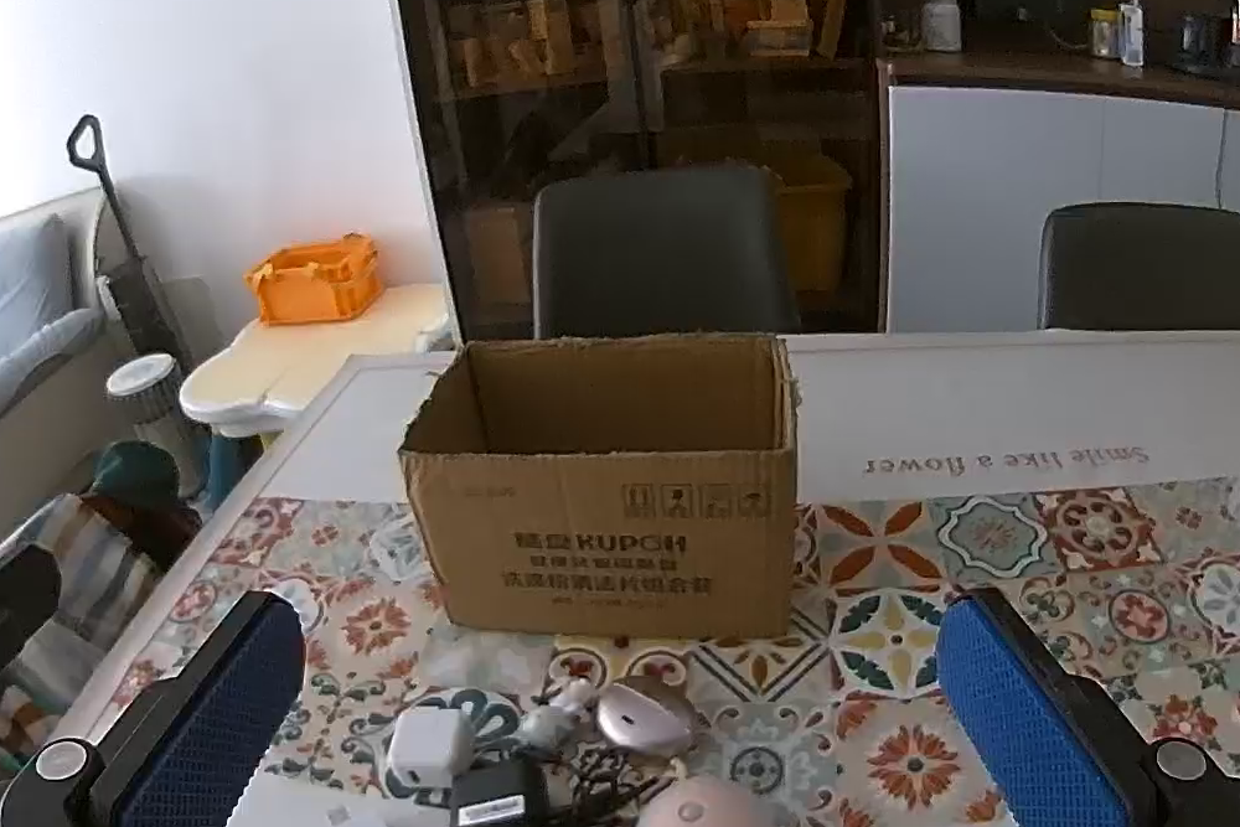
Give an estimate of the distance between the cardboard box near (611,490) and the black adapter near (495,797). Measure in millimeters. Tell me briefly.
Answer:
Just about 184mm.
How far does the camera sit from the black adapter near (495,797)? Measure in millimeters. Tell me briefly.
Answer:
358mm, roughly.
Does a 300mm opening suffice to grasp the cardboard box near (611,490) across its width? Reply YES or NO.
Answer:
YES.
How far from the camera would you say the cardboard box near (611,490) is? Measure in millimeters. Tell me briefly.
Answer:
425mm.
